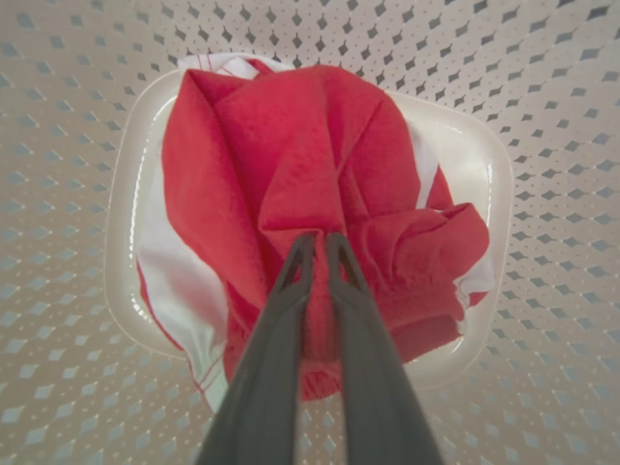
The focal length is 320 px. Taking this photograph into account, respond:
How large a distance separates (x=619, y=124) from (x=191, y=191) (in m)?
0.189

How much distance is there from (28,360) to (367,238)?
167mm

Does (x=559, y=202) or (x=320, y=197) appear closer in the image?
(x=320, y=197)

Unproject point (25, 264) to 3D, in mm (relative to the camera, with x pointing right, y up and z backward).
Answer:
(-135, -15, -153)

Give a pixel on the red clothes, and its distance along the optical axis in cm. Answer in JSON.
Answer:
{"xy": [305, 142], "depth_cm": 12.7}

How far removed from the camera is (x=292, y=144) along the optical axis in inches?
5.05

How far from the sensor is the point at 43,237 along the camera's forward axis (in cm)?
16.2

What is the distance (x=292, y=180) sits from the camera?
124mm

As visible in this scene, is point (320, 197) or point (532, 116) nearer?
point (320, 197)

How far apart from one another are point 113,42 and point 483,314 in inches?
10.54

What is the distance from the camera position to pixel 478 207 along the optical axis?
20.6cm

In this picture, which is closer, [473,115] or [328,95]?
[328,95]

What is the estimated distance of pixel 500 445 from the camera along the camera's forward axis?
0.152 metres

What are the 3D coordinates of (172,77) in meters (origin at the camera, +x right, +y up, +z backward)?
(-0.087, 0.098, -0.198)

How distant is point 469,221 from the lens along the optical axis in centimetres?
17.0

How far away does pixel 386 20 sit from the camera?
13.8 centimetres

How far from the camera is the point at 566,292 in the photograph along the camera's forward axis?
0.503ft
